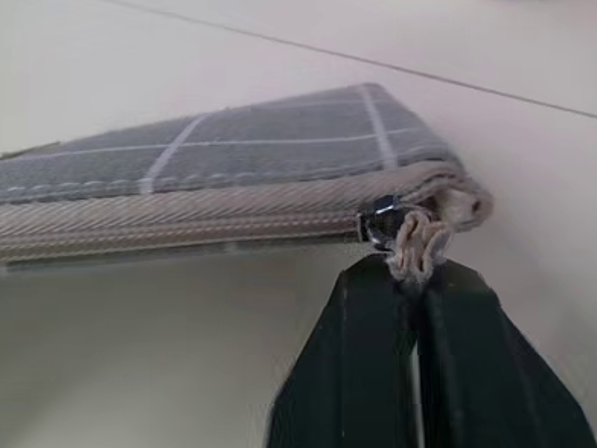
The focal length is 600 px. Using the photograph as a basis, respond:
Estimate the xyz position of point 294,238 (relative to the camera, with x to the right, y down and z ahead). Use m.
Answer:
(0.000, 0.002, 0.088)

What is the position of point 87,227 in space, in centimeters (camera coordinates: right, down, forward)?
(-3.0, 0.1, 8.7)

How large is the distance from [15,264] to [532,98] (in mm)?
206

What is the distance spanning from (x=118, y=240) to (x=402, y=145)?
4.8 centimetres

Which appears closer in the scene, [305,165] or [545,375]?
[545,375]

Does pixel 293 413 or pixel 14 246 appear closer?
pixel 293 413

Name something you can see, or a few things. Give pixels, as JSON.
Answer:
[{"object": "zipper pull cord", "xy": [418, 236]}]

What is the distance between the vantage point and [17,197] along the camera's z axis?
0.300 feet

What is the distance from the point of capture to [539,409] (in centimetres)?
6.1

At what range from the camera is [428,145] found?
0.10m

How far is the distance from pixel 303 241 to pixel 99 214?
0.03 metres

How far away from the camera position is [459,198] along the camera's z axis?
0.299 ft

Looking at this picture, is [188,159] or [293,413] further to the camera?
[188,159]

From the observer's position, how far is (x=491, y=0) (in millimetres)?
295

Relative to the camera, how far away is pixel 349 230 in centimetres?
8.8

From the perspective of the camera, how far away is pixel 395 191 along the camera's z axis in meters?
0.09

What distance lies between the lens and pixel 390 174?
8.9cm
